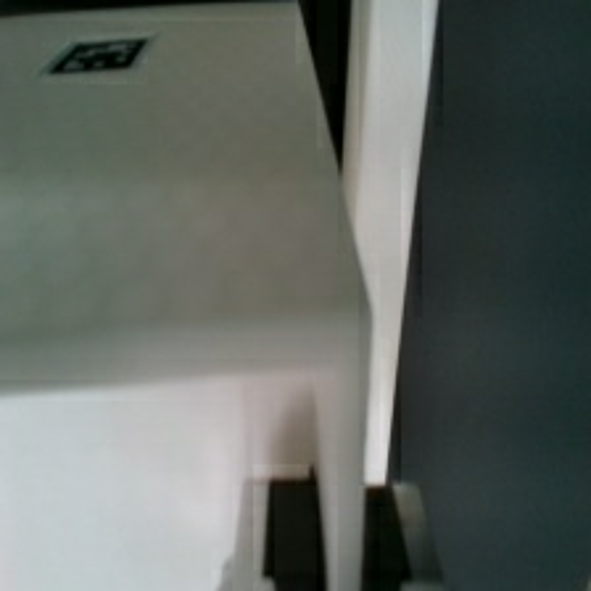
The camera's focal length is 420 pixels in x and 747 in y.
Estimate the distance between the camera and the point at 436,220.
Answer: 18.3 cm
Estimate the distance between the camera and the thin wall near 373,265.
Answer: 15.1 cm
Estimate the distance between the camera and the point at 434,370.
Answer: 20.3 cm
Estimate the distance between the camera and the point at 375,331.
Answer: 15.8 cm
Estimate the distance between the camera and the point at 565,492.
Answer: 23.5 cm
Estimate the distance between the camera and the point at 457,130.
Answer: 17.3 cm
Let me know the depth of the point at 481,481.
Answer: 22.6 cm
